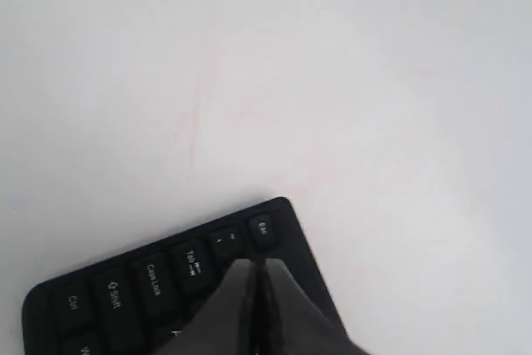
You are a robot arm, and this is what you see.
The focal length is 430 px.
- How far is the keyboard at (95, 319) displaced vertically from the end effector's aim, in the end effector frame? Measure in centimetres. Round it. Just the number. Use signs: + is up.
= -5
- Right or left: which way to slide the gripper toward the keyboard?
= left
- aim check on the key at (155, 284), tolerance 4.1cm
(Y/N)
= N
